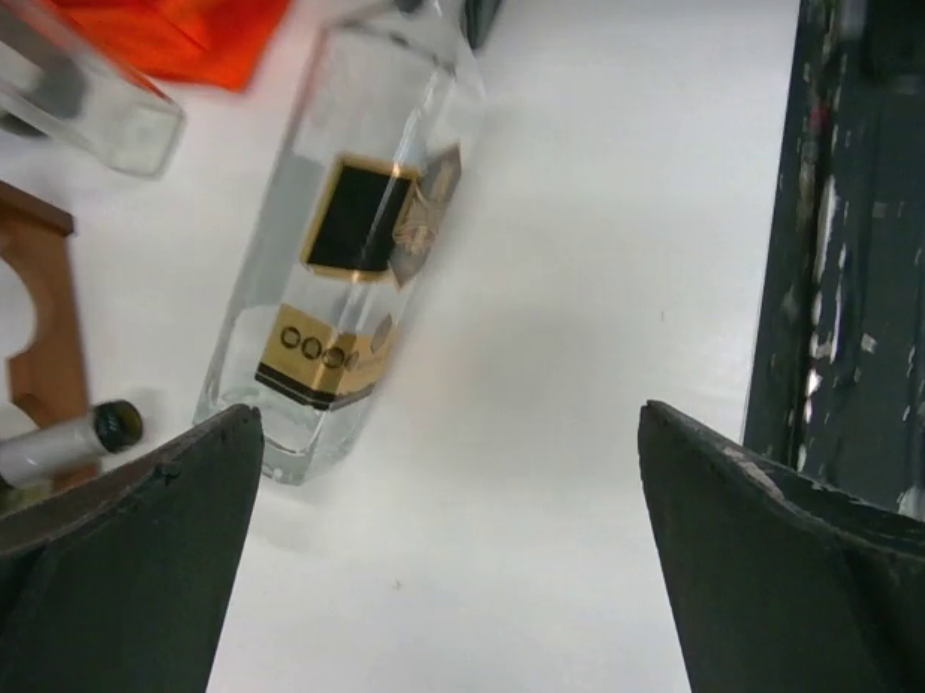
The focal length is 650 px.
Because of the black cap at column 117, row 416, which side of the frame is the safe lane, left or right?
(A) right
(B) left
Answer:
A
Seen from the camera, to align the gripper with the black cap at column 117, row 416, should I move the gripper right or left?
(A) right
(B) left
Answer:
B
